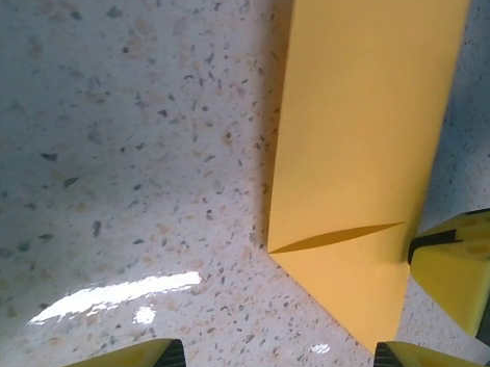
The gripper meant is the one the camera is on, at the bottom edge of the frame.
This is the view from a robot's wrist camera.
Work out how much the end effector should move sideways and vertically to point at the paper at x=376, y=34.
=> 3.5 centimeters right and 6.3 centimeters up to line up with the paper.
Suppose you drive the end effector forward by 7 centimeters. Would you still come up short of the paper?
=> Yes.
